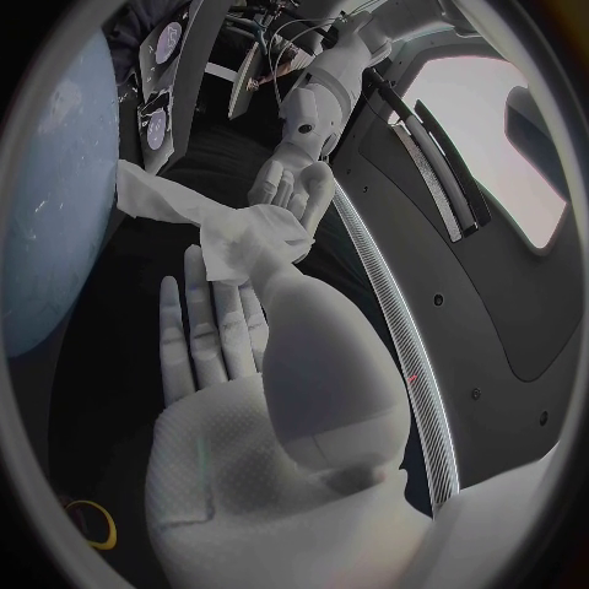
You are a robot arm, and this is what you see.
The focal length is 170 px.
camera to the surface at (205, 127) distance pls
1.46 m.

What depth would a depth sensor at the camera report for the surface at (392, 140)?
1.41 m.

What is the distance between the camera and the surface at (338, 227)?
1.75 m.

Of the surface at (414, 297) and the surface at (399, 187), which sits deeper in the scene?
The surface at (399, 187).

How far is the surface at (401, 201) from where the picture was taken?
1.31 m.

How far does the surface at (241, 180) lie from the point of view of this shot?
1.17 m.

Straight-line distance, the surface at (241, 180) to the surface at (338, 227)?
1.10 m.

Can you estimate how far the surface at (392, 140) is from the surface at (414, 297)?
1.51 m.

